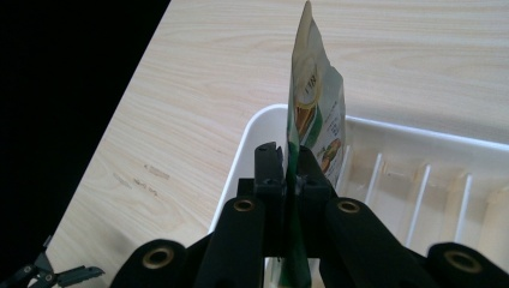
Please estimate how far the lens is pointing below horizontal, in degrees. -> 60
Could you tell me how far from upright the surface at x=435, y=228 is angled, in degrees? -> 88
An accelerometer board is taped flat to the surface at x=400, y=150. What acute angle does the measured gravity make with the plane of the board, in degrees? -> 10
